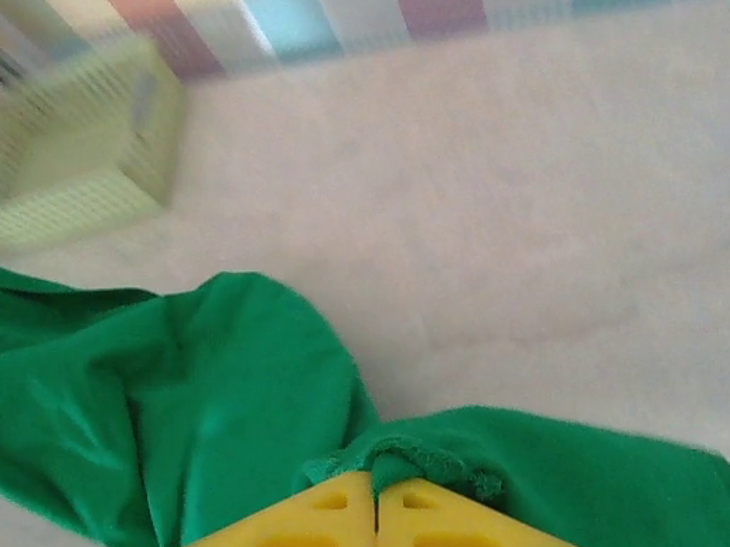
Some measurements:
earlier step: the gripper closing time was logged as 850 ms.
How distant is the basket near (62, 150) from the point near (409, 457)? (Unit: cm) -> 82.8
Would the spot at pixel (502, 280) be more than 30 cm from the camera in this shot? (yes/no) -> yes
At what distance from the camera does the point near (409, 457) appear? (Unit: cm) -> 8.6
Could you estimate how far the basket near (62, 150) is from the camera? (Unit: cm) -> 76.9
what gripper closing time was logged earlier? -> the gripper closing time was logged as 850 ms.
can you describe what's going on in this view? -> a yellow gripper at the bottom is holding part of a green piece of fabric that's spread over a pale surface. a pale yellow-green basket sits in the upper left, and there's a multicoloured striped area along the top. the far part of the view is a bit blurry.
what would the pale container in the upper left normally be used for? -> holding or storing small items
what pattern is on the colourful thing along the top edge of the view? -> stripes
